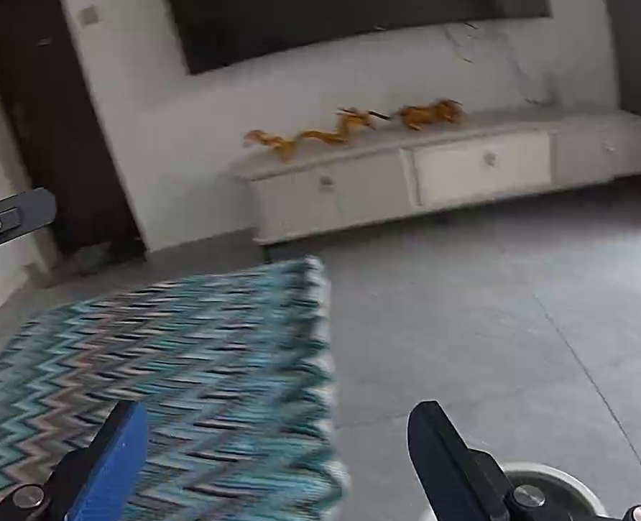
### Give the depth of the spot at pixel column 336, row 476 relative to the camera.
1.1 feet

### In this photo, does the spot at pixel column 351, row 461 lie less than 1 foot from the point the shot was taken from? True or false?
False

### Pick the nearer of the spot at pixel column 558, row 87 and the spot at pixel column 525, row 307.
The spot at pixel column 525, row 307

